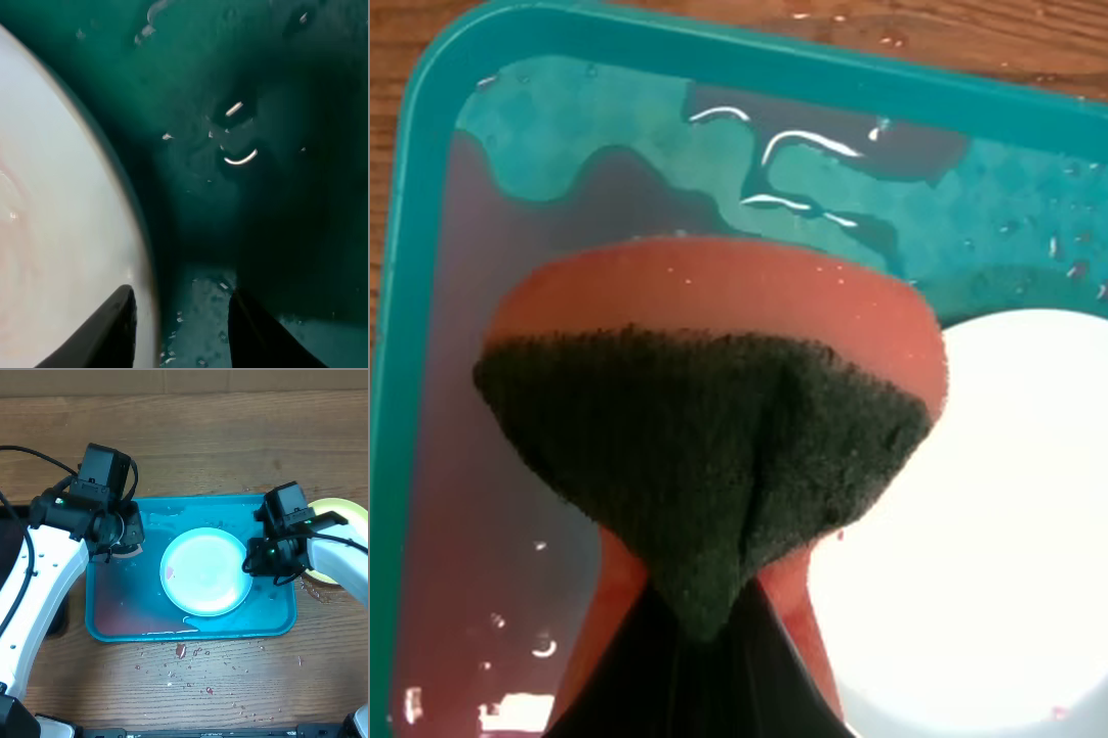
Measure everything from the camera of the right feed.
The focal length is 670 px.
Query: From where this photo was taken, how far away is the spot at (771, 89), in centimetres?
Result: 24.4 centimetres
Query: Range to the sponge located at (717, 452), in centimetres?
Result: 7.3 centimetres
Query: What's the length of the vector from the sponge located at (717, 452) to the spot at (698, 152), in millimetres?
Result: 190 millimetres
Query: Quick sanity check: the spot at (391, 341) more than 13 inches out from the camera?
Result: no
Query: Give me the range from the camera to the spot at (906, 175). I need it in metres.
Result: 0.257 metres
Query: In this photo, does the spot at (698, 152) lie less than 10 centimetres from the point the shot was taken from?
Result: no
